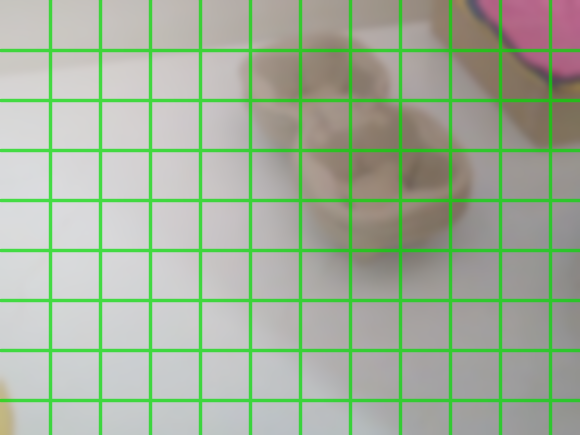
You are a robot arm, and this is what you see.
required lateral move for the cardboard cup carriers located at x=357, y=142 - right
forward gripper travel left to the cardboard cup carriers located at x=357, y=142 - 315mm
